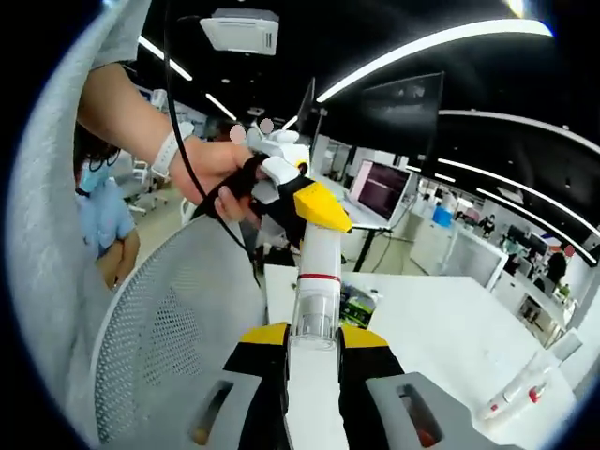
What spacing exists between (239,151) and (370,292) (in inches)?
19.06

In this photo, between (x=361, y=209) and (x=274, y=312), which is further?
(x=361, y=209)

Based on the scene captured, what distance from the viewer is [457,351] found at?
35.0 centimetres

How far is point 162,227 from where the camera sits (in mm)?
1957

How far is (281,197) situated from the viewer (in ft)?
0.547

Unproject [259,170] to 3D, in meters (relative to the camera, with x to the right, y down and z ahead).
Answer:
(-0.051, -0.063, 0.180)

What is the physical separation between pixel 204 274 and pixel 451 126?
172.04 inches

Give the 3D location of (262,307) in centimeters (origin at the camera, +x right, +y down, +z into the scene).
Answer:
(-10.1, 14.5, 37.4)

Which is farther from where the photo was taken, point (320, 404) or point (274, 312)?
point (274, 312)

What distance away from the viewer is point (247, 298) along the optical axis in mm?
314

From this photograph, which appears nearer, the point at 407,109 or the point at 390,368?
the point at 390,368

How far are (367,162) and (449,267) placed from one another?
920 mm

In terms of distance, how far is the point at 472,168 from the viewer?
3.772m

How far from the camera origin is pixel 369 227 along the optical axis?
713 mm

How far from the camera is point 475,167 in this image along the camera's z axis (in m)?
3.678

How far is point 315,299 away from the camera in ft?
0.366

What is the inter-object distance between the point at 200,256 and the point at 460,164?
5.888 m

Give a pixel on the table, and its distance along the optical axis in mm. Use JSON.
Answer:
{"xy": [431, 328], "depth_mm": 429}
